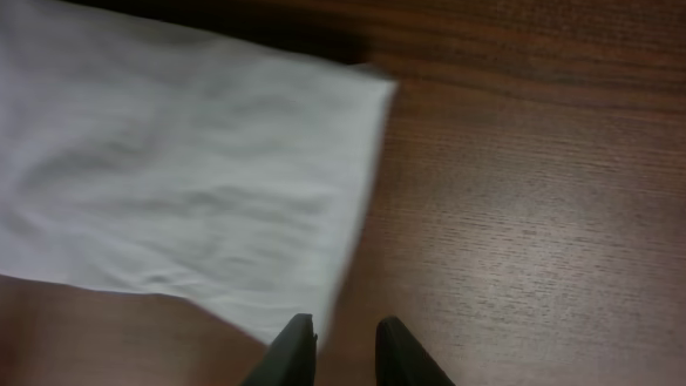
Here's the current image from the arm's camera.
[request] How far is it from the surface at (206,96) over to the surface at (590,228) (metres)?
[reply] Around 0.218 metres.
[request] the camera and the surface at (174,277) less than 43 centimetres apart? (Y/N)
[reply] Y
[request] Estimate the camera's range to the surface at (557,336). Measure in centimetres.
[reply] It's roughly 24.0 centimetres from the lens.
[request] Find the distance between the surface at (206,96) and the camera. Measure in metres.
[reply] Its depth is about 0.194 metres.
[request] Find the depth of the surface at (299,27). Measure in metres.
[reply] The depth is 0.178 metres.
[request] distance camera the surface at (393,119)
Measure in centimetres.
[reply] 19.2 centimetres.
